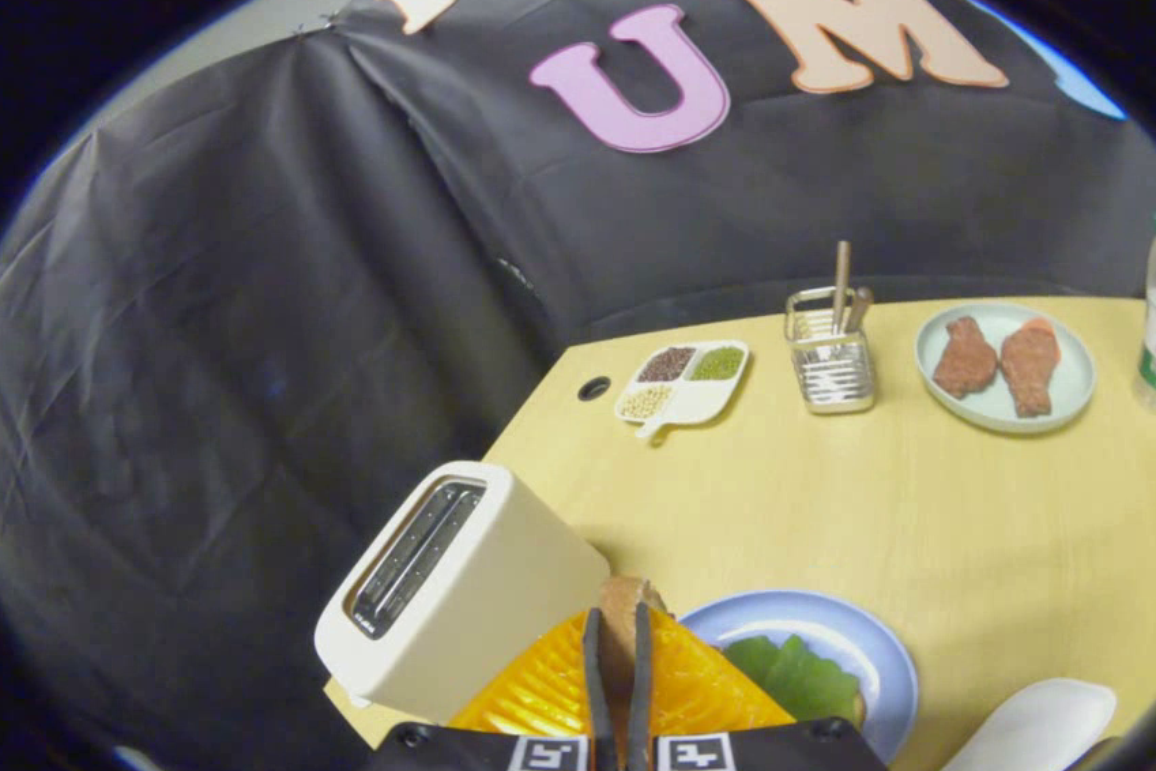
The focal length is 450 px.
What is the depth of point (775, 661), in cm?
24.8
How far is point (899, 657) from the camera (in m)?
0.210
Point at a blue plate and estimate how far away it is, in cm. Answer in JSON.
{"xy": [846, 635], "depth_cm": 24.7}
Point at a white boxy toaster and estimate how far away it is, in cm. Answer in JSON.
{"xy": [477, 571], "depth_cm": 26.3}
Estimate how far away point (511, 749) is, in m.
0.062
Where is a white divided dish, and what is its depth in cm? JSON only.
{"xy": [695, 403], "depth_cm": 51.3}
